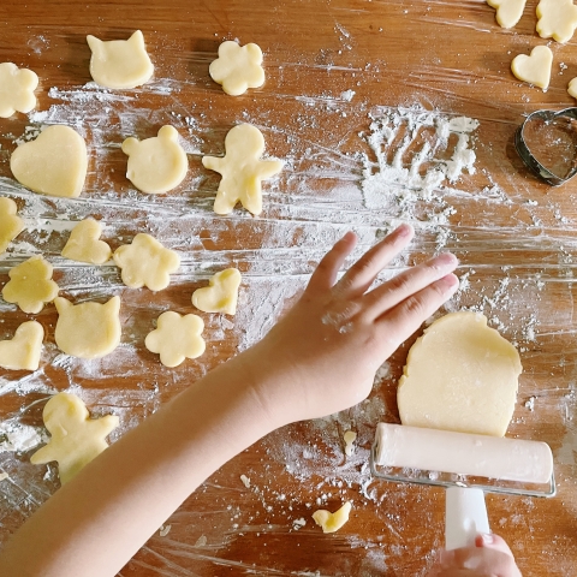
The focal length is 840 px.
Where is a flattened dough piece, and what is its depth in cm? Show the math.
Location: (460, 378)
Edge pixels: (412, 426), (500, 337)
Apparent span = sqrt((500 - 412)**2 + (426 - 337)**2) = 125 px
Physical span ~ 6.9 cm
Depth = focal length * physical span / apparent span = 840 * 6.9 / 125 = 46.4 cm
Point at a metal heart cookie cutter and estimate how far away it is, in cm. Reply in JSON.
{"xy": [557, 143], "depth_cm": 48.4}
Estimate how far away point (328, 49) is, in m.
0.481
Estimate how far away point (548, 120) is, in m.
0.485
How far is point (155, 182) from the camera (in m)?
0.465
